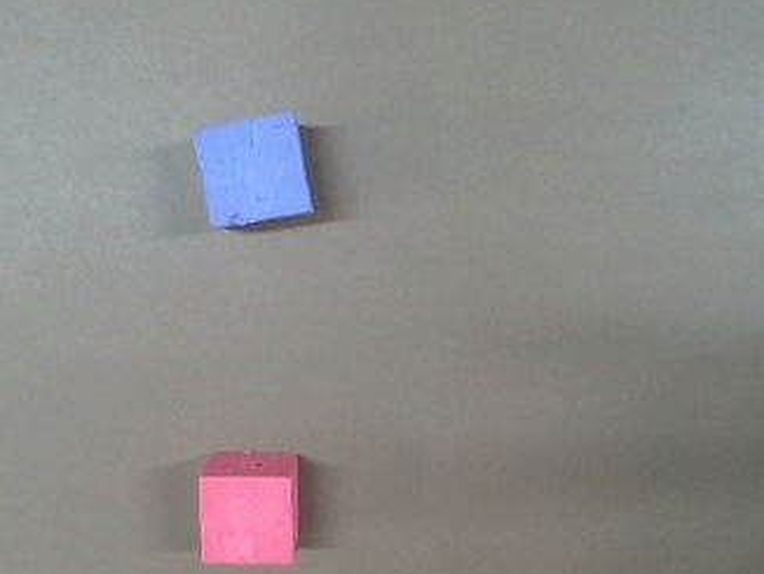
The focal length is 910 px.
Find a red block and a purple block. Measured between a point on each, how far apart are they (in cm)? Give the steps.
Red block: pixel (249, 511), depth ≈ 58.6 cm
Purple block: pixel (256, 169), depth ≈ 54.1 cm
Gap across the image ≈ 20.9 cm
Depth gap = 58.6 - 54.1 = 4.5 cm
Total distance = √(gap across the image² + depth gap²) = √(20.9² + 4.5²) = 21.4 cm
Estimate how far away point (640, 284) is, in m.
0.61
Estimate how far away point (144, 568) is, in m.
0.65
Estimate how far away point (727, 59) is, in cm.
57.8
